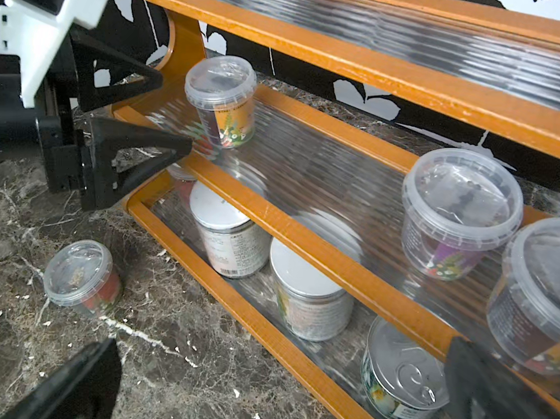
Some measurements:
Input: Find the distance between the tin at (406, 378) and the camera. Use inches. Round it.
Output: 11
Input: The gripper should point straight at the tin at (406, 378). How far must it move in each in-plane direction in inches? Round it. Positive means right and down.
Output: [4, 7]
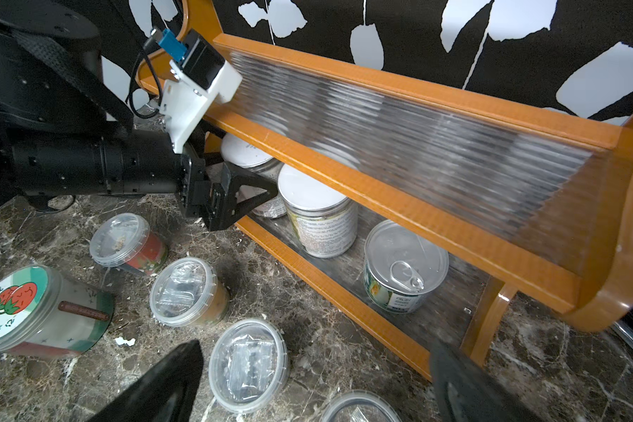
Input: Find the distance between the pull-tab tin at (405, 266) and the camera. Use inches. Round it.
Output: 9
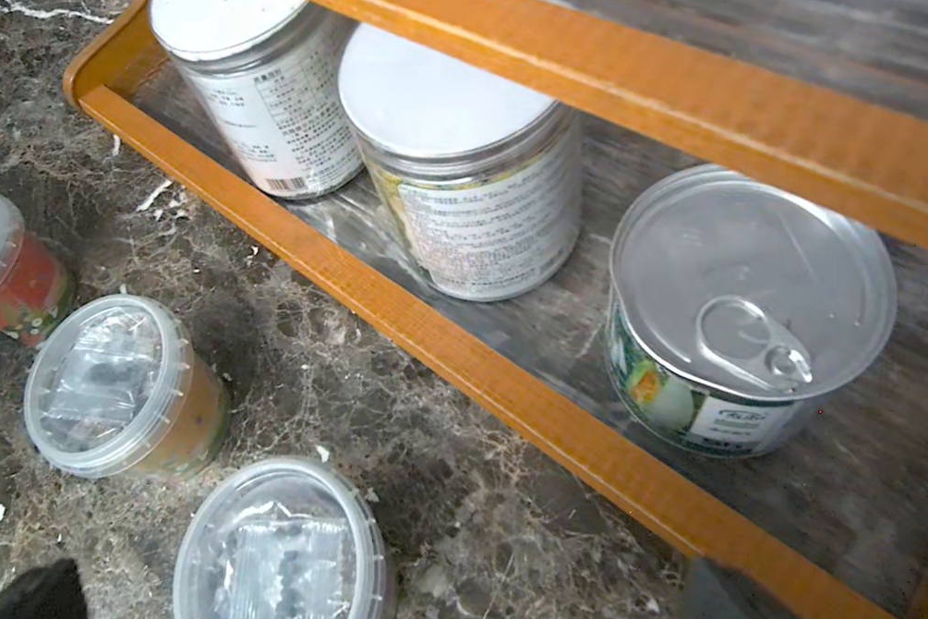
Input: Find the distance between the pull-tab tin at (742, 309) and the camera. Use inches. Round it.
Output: 7
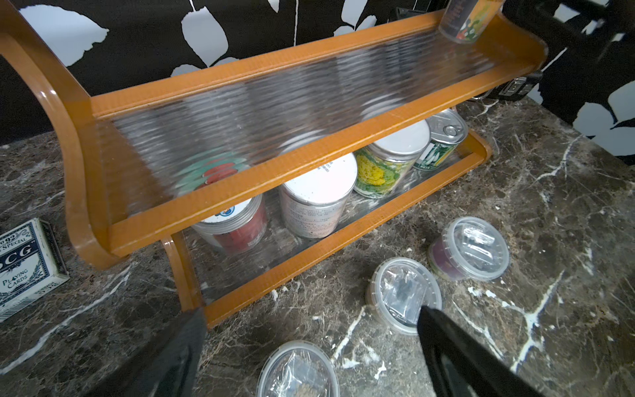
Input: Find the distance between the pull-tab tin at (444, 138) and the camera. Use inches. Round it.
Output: 12
